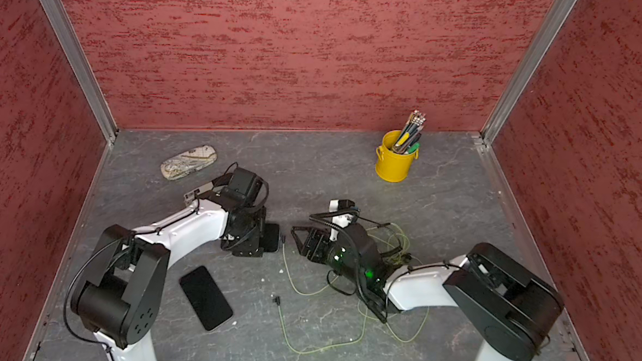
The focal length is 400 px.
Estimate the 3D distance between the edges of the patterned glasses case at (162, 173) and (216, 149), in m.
0.165
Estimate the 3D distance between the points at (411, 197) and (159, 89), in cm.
78.0
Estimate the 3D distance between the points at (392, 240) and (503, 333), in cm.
51.2
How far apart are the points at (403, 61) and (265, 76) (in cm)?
38.0
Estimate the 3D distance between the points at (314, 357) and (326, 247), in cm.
23.2
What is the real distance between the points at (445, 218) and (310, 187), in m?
0.366
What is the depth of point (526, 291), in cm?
50.7
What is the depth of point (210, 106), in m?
1.191
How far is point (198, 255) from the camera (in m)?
0.972
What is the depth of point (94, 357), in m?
0.824
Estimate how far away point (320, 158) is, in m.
1.180
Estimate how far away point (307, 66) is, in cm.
107.6
